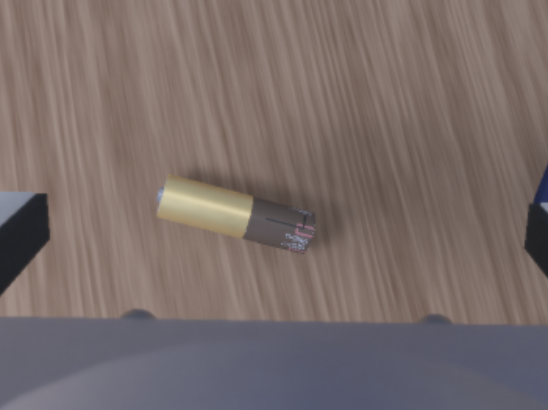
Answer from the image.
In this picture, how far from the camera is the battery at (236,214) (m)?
approx. 0.219 meters
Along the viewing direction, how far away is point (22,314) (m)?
approx. 0.216 meters
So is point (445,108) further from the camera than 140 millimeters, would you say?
yes
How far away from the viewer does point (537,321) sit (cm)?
approx. 24.9 centimeters
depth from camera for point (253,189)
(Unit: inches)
approx. 9.3 inches
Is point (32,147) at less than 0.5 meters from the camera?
yes
